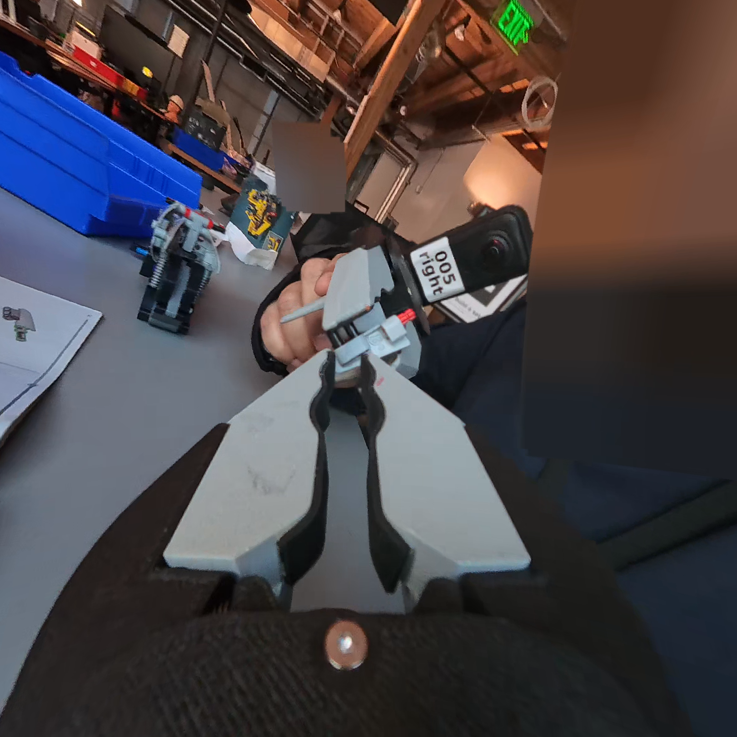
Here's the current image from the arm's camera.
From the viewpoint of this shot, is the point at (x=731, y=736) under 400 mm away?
yes
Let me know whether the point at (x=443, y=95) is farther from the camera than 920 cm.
no
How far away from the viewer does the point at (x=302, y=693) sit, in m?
0.043 m
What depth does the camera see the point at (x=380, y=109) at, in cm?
342.4 cm
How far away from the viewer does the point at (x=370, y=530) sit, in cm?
7.6 cm
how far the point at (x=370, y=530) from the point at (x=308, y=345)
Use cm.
18.7 cm
